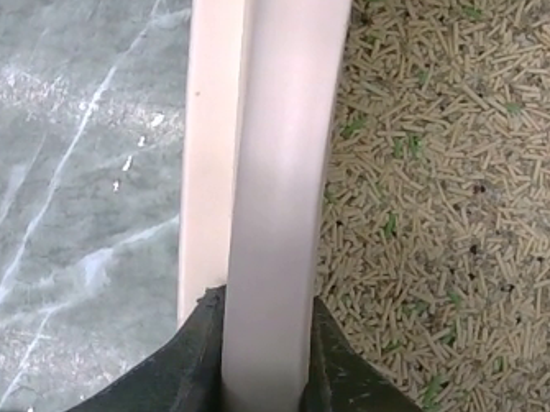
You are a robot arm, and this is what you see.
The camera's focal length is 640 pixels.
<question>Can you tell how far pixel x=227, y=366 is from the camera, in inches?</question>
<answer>3.6 inches</answer>
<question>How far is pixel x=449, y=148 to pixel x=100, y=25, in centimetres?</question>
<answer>13.4 centimetres</answer>
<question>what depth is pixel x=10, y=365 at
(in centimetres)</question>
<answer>24.0 centimetres</answer>
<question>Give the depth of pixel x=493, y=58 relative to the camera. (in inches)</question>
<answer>8.8 inches</answer>
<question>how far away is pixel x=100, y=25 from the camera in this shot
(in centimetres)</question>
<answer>24.1 centimetres</answer>
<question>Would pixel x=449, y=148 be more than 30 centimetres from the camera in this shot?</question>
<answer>no</answer>
